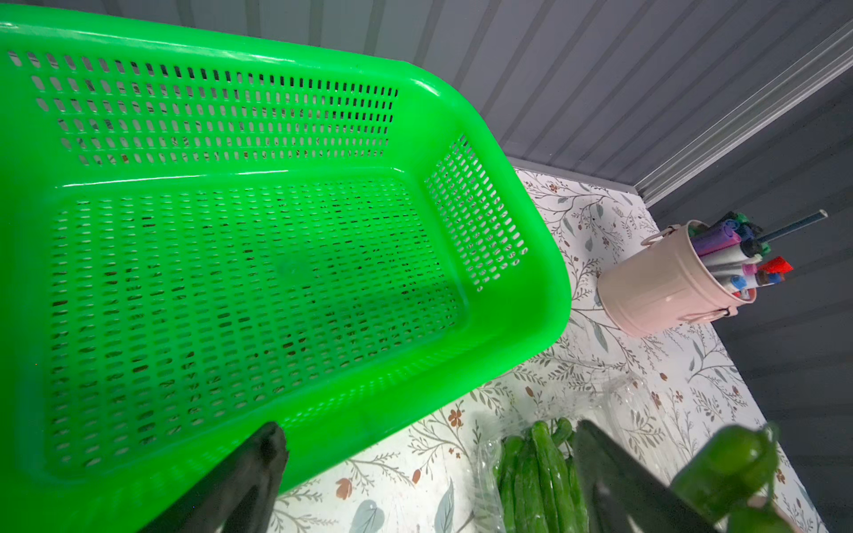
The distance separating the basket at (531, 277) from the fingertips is 0.181m.
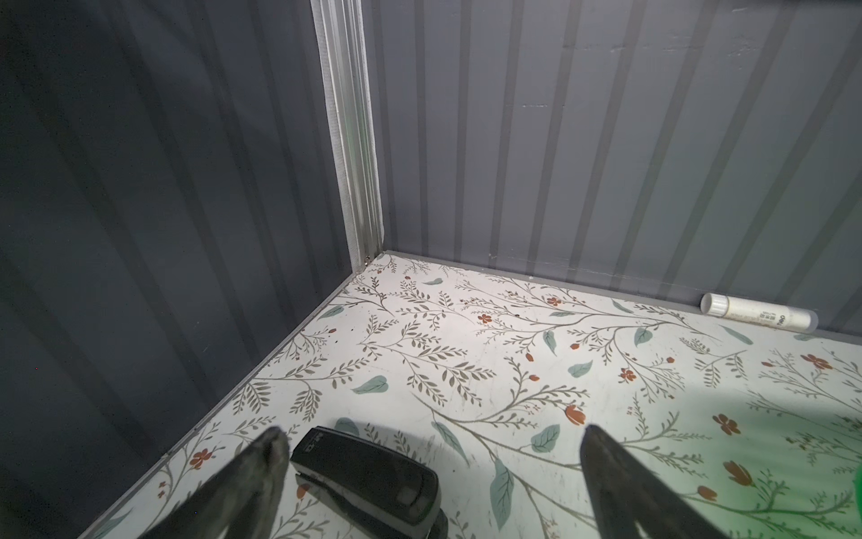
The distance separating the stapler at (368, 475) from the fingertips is 0.104m.
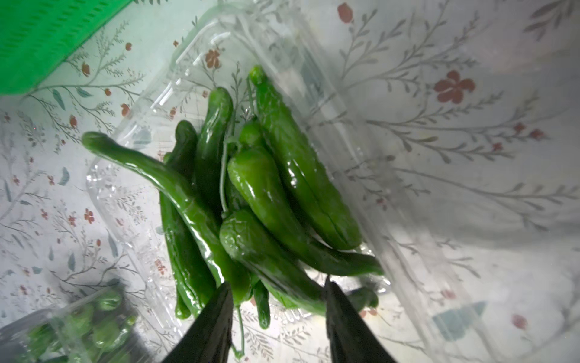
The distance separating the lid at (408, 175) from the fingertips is 0.088m.
